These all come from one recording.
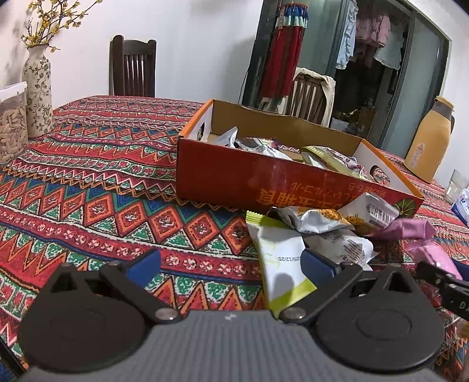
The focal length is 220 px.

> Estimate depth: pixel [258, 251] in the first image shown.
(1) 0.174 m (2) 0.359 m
(1)
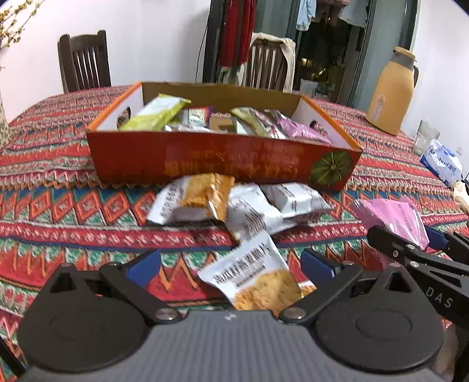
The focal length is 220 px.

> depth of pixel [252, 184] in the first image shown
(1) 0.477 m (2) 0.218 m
(2)
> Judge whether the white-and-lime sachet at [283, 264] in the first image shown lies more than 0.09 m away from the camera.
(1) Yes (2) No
(1)
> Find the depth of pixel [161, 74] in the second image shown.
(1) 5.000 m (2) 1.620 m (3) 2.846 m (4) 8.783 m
(2)
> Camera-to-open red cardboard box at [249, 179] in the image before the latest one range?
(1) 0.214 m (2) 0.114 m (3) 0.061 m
(1)
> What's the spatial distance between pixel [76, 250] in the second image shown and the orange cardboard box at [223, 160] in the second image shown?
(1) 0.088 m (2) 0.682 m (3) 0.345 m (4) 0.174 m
(4)
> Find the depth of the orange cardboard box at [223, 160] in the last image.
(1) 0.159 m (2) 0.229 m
(2)
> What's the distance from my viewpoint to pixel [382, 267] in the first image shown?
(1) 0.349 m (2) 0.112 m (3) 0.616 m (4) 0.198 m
(4)
